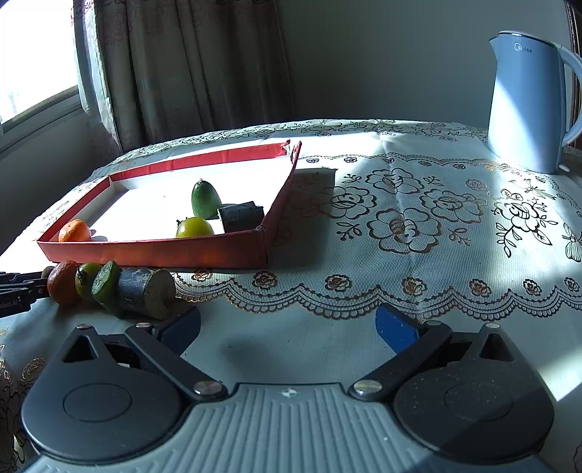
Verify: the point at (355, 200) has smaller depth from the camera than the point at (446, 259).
No.
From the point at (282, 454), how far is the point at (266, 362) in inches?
4.4 inches.
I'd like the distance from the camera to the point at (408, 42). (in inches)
33.1 inches.
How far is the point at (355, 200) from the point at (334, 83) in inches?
42.9 inches.
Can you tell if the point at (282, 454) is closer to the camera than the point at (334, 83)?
Yes.
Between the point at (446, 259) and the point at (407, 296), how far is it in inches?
2.0 inches.
